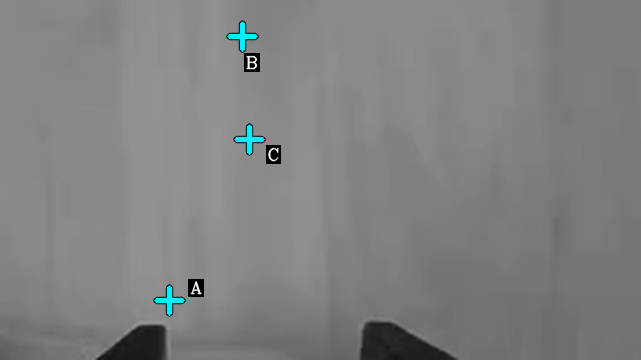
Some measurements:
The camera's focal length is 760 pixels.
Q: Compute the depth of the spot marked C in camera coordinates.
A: About 17.5 centimetres
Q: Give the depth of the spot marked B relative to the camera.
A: About 17.8 centimetres
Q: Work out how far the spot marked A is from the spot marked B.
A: About 6.4 centimetres
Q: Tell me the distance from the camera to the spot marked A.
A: About 17.2 centimetres
